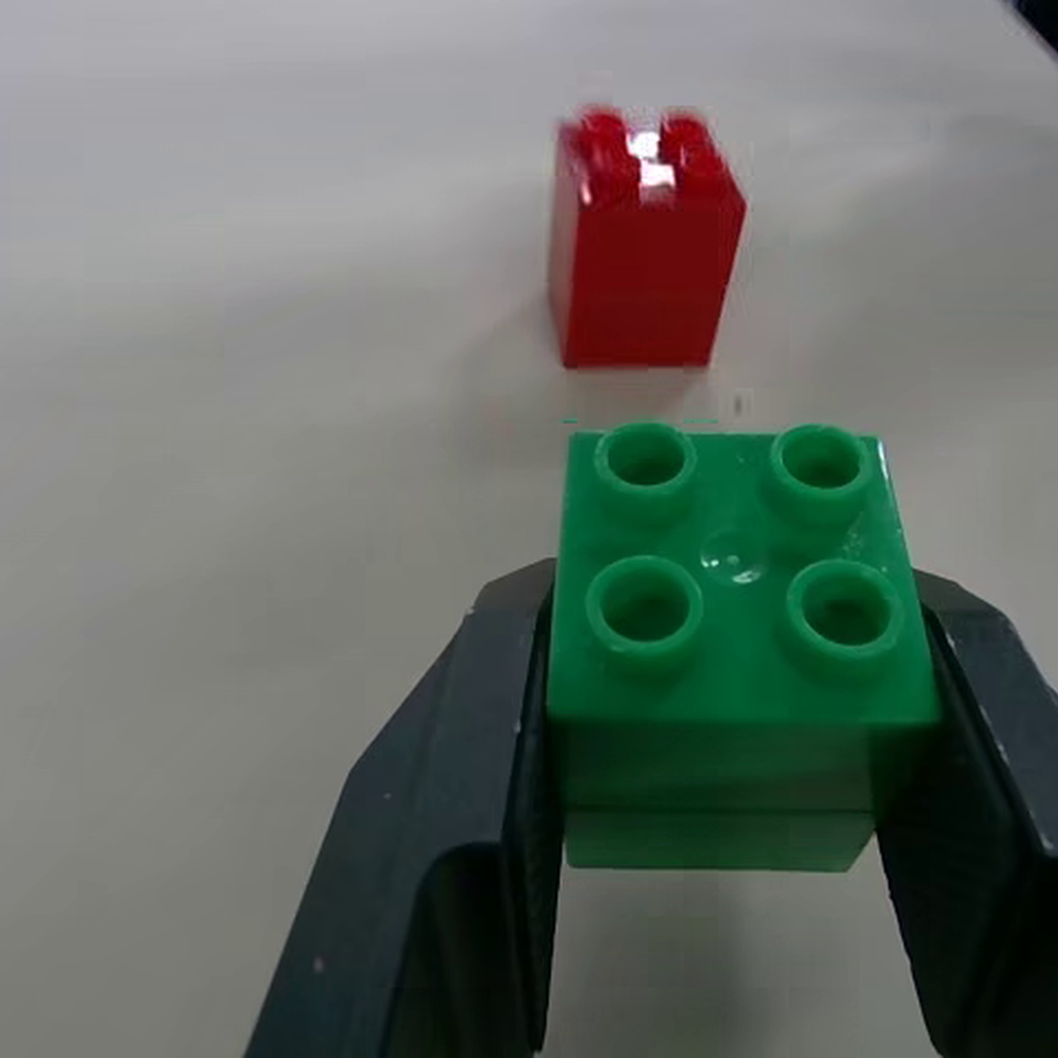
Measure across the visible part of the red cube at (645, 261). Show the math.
Real span ≈ 4.8 cm
Edges: (642, 364), (650, 131)
Span in pixels = sqrt((650 - 642)^2 + (364 - 131)^2) = 233 px
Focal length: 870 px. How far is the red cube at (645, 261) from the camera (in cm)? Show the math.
Distance from the camera = focal length * real span / span in pixels = 870 * 4.8 / 233 = 17.9 cm
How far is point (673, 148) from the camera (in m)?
0.175
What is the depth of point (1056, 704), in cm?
6.7
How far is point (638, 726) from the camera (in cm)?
6.9
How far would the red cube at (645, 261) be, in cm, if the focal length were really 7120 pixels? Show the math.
Distance from the camera = focal length * real span / span in pixels = 7120 * 4.8 / 233 = 146.7 cm
